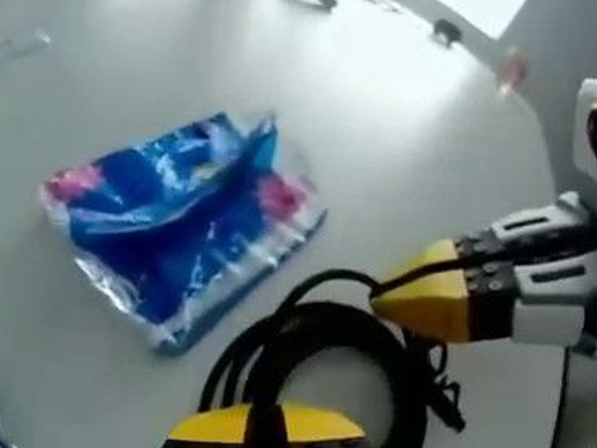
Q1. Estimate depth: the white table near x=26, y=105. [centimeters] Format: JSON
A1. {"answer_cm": 18.0}

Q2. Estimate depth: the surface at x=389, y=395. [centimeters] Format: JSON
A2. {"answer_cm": 16.0}

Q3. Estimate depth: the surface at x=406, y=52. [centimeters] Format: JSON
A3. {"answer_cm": 62.9}

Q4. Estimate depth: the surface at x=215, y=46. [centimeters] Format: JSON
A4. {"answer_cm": 32.1}

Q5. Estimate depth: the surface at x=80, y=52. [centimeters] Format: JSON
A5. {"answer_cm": 24.1}

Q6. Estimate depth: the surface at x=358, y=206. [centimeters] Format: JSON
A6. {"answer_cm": 24.0}

